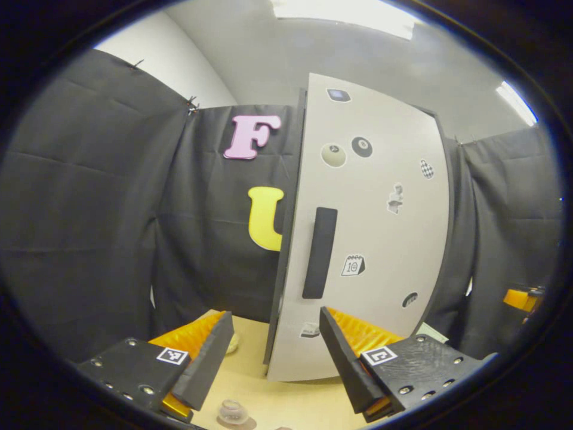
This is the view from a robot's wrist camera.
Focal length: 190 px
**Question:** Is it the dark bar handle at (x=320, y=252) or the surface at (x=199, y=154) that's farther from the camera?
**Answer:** the surface at (x=199, y=154)

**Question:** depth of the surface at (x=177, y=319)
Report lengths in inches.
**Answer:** roughly 33.7 in

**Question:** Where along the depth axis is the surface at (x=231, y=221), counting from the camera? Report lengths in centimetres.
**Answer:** roughly 89.3 cm

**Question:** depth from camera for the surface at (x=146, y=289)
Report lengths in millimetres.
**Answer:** roughly 758 mm

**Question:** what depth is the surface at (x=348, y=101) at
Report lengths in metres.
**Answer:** roughly 0.419 m

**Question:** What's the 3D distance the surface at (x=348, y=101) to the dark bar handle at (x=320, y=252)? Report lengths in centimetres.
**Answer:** roughly 45.4 cm

